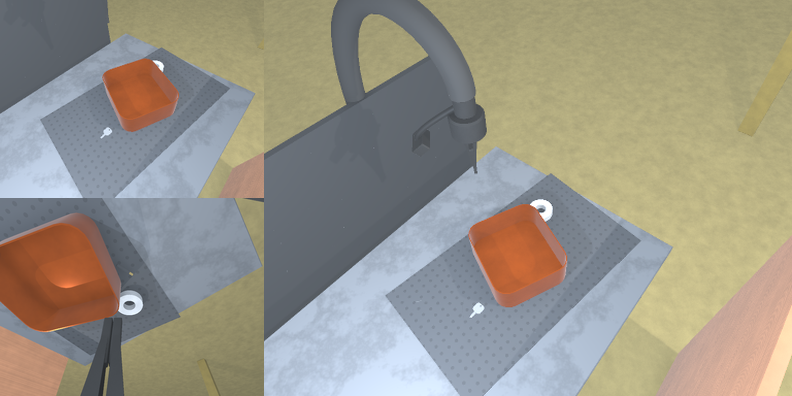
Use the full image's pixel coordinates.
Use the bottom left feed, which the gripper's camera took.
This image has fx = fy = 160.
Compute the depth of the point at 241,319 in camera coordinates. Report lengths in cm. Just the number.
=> 134.7
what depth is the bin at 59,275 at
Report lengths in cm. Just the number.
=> 36.6
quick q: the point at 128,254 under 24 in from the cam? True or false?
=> true
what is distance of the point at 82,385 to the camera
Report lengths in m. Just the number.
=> 2.107
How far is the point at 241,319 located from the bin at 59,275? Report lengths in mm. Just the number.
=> 1509
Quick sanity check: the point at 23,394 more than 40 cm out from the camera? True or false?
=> true
